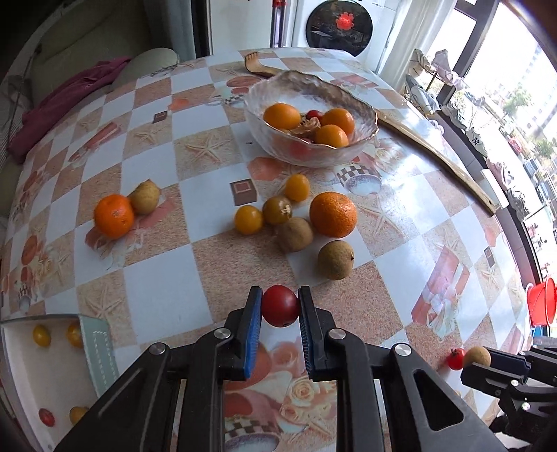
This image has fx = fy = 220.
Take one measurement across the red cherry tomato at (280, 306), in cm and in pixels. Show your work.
Actual span ≈ 2.4 cm
Edges: (280, 285), (280, 327)
Apparent span = 327 − 285 = 42 px
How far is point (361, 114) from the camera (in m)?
0.188
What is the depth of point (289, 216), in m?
0.157
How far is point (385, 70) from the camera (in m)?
1.163
